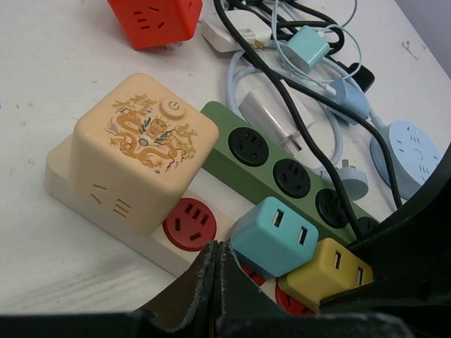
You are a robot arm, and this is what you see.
Wider than 5 inches? I mean the beige cube adapter at x=142, y=144.
A: No
B: Yes
-> A
How far is the green socket strip at x=253, y=182 from the red cube socket at x=155, y=17?
A: 6 inches
B: 3 inches
C: 4 inches
-> A
